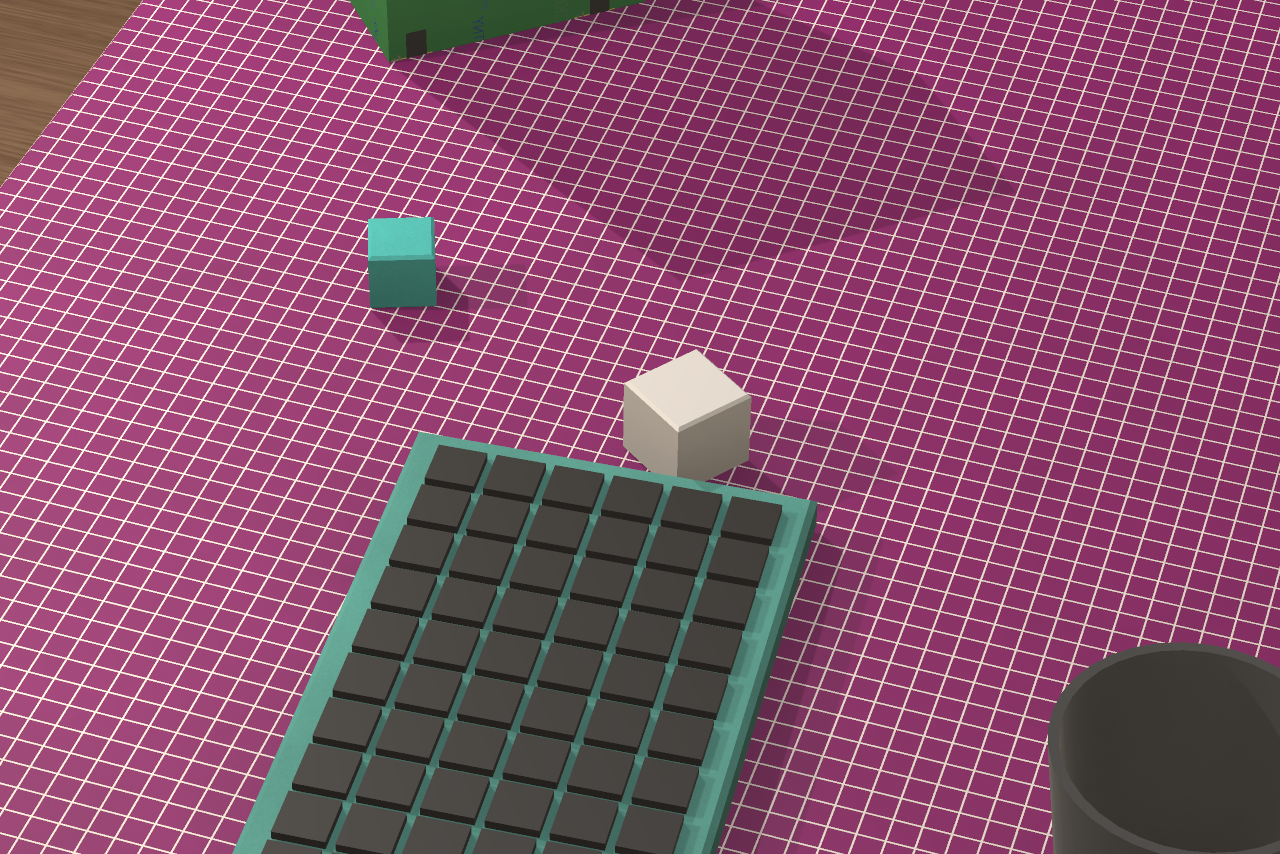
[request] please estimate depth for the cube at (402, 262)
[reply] 1162 millimeters
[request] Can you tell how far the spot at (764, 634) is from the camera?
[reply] 1042 millimeters
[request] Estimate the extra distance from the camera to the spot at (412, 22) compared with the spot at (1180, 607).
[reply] 200 millimeters
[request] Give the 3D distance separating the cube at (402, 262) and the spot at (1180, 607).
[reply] 284 millimeters
